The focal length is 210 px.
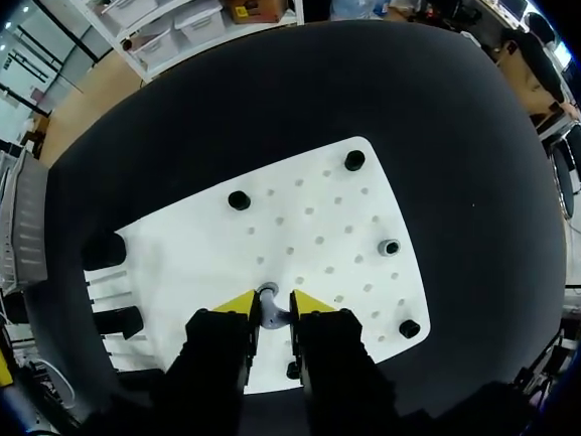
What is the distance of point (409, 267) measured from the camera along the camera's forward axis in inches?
4.93

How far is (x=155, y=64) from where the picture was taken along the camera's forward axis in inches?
37.65

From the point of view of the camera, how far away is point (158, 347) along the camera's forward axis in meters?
0.126

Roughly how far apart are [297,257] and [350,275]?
36mm

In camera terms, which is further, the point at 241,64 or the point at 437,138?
the point at 241,64

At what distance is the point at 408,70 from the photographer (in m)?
0.155

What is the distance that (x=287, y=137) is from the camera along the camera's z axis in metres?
0.152

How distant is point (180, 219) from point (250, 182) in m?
0.058

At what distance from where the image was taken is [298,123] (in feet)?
0.501

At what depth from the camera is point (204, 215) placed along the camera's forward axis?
14.1 cm

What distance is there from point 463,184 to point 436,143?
0.042 meters

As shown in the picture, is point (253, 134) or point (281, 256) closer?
point (281, 256)

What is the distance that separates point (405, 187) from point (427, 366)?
0.147 m

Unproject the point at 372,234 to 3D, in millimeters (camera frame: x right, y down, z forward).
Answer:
(53, 10, 130)

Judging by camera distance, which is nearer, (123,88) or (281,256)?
(281,256)

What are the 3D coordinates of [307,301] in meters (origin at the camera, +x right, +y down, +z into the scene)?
(0.008, 0.040, 0.096)

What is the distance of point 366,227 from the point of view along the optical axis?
0.431ft
